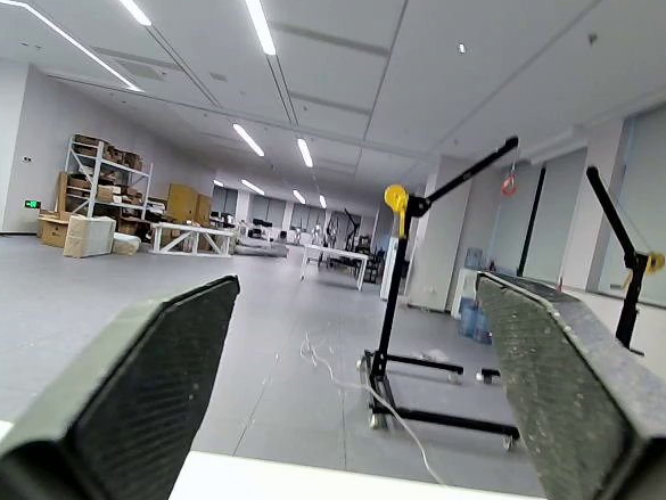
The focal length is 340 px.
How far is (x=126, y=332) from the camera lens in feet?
0.209

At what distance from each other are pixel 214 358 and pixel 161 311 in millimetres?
24

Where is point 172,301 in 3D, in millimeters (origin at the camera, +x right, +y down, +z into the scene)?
(-33, 11, 72)

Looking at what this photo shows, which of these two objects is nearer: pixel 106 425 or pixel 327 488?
pixel 106 425

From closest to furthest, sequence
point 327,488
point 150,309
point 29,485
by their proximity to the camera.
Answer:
point 29,485 → point 150,309 → point 327,488

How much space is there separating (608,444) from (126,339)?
3.14 inches

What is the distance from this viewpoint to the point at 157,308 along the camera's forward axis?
69mm

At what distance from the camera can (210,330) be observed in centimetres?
8.4

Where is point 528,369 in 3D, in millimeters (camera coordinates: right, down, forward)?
(42, 26, 71)

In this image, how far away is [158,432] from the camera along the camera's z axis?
0.065m

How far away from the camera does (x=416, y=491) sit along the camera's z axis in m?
0.390

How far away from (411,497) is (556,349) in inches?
16.35

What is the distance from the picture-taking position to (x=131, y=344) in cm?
6.1

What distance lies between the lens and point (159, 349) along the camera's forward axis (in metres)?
0.066

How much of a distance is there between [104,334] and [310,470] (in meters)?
0.412

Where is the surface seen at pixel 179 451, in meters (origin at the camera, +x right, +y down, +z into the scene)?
(-0.031, 0.041, 0.071)

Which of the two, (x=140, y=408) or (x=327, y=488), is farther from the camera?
(x=327, y=488)

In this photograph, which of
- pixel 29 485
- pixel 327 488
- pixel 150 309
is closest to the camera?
pixel 29 485

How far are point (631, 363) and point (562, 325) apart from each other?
1.1 centimetres

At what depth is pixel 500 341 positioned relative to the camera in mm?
84

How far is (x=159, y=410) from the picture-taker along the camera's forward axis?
0.214 ft

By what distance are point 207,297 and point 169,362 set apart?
0.018 m
